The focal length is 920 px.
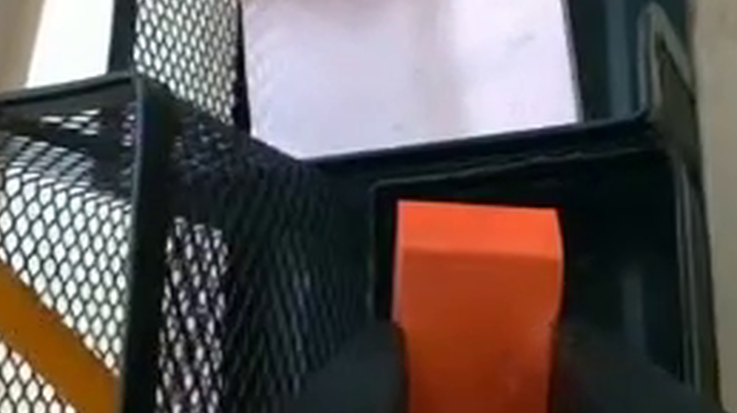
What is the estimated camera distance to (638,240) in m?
0.163

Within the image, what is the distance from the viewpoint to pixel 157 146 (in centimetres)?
12.5

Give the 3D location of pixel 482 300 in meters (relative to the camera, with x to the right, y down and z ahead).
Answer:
(0.012, 0.010, 0.098)

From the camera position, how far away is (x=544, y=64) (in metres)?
0.186

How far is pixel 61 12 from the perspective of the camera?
263 mm

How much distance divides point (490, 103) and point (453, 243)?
9.6 cm

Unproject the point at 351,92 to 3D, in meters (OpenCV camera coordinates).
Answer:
(-0.004, -0.026, 0.208)

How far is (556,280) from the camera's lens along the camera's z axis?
0.098 meters

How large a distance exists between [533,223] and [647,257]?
69mm

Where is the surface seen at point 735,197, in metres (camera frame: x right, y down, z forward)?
(0.069, -0.002, 0.171)

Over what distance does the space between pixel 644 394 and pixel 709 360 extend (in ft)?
0.252

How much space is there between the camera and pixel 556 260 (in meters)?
0.098

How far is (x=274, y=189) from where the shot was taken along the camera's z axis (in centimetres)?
15.4

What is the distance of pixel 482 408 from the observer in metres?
0.099

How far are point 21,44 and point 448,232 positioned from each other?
8.08 inches

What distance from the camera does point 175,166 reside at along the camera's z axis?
12.8 cm
